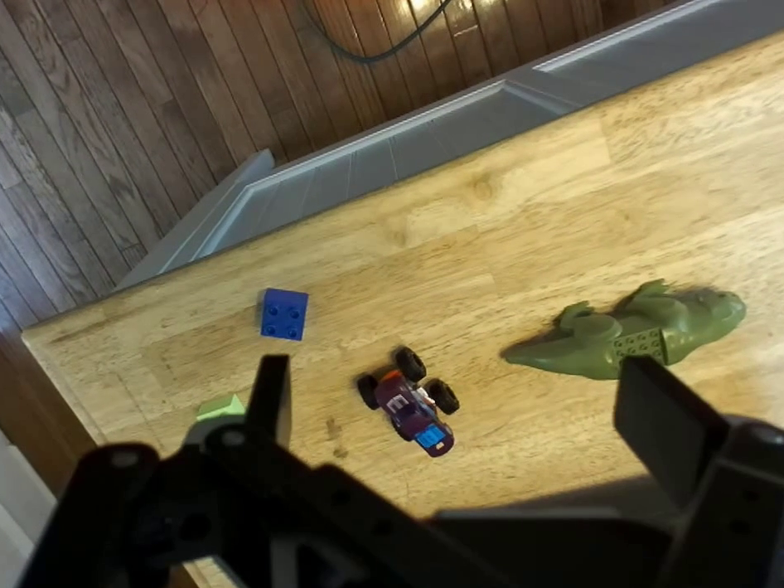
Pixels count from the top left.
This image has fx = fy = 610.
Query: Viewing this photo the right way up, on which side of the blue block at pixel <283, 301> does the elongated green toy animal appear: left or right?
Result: Right.
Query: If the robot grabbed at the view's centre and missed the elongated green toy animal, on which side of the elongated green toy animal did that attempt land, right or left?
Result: Left.
